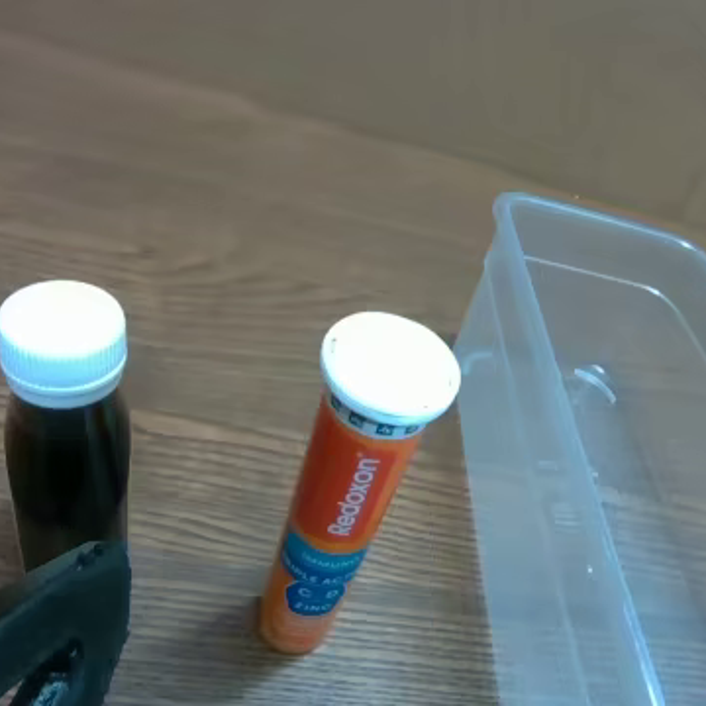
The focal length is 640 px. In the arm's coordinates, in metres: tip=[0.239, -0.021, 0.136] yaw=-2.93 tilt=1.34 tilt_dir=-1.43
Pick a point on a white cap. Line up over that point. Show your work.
White cap: pixel (391, 367)
Going straight down, the gripper lands: below the image
Offset right in the image ≈ -0.004 m
Offset up in the image ≈ 0.060 m
Image right, in the arm's axes = (cos(yaw), sin(yaw)) = (cos(-2.93), sin(-2.93)) = (-0.978, -0.210)
Image up, in the arm's axes = (-sin(yaw), cos(yaw)) = (0.210, -0.978)
Move = offset right × image right + offset up × image up = -0.004 × (-0.978, -0.210) + 0.060 × (0.210, -0.978) = (0.017, -0.058) m
Goal = tip + move = (0.239, -0.021) + (0.017, -0.058) = (0.256, -0.079) m
Distance to move = √(0.017² + (-0.058)²) = 0.060 m
Lined up before the move (within 0.02 m)? 0.060 ≥ 0.02, so no
